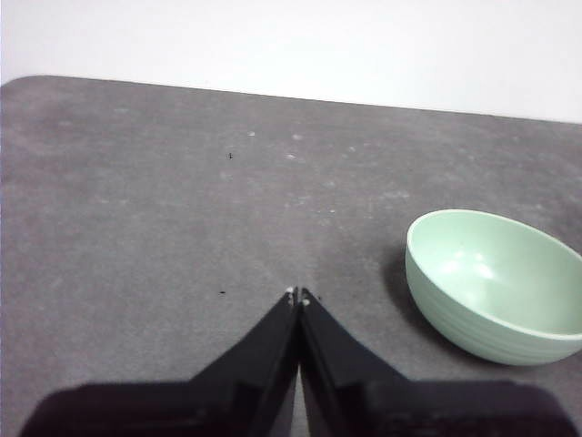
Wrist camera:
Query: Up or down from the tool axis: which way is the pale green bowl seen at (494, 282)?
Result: down
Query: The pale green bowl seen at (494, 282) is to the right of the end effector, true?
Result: yes
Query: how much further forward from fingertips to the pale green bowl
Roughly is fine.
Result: about 0.19 meters
